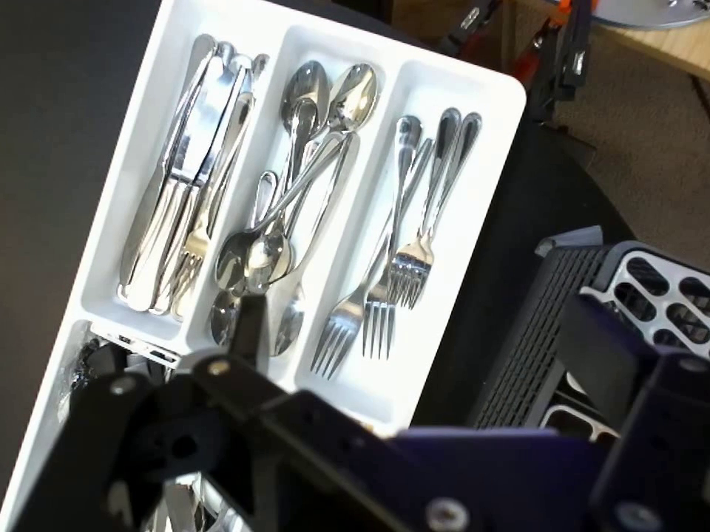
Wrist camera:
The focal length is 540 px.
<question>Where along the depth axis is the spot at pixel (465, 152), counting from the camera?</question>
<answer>18 in.</answer>
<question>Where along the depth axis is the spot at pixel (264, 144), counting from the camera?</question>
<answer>17 in.</answer>
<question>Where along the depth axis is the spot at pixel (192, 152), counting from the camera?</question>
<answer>17 in.</answer>
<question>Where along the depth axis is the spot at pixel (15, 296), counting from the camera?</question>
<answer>18 in.</answer>
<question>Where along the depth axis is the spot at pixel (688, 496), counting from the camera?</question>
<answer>3 in.</answer>
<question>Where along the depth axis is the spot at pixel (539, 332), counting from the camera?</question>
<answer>15 in.</answer>
